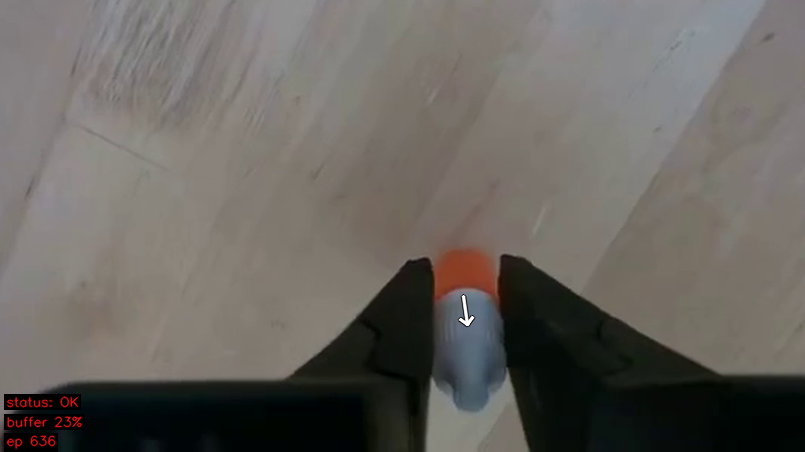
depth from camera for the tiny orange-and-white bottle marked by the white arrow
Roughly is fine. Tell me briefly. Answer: Around 92 mm.
